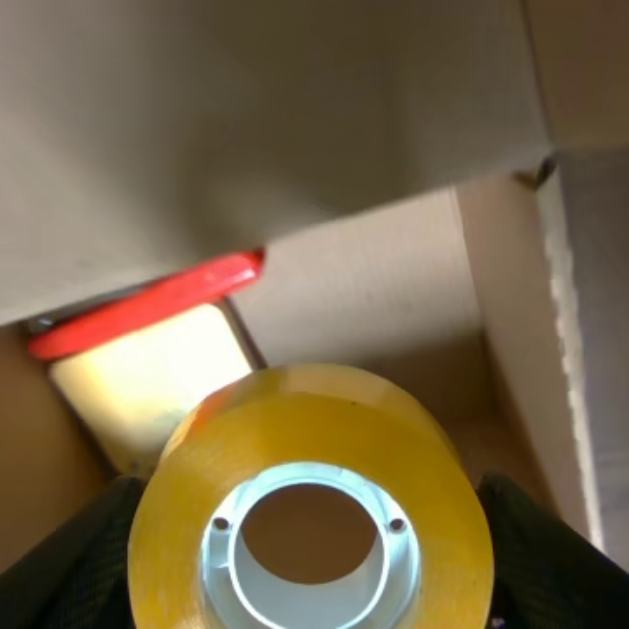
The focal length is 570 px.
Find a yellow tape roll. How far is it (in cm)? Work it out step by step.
Position in the image: (313, 425)
Edge pixels: (143, 497), (473, 495)
Apparent size = sqrt((473 - 143)^2 + (497 - 495)^2) = 330 px
Actual size ≈ 4.7 cm
Distance from the camera = focal length * actual size / apparent size = 570 * 4.7 / 330 = 8.1 cm
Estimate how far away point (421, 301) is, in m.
0.23
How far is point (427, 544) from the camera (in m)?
0.08
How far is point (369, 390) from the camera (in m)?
0.09
